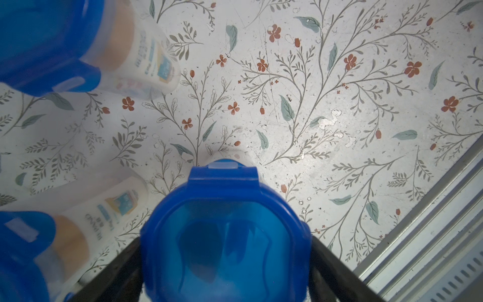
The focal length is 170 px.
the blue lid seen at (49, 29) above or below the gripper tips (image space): above
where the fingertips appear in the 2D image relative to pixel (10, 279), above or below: above
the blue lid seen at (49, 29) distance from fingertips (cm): 12.6
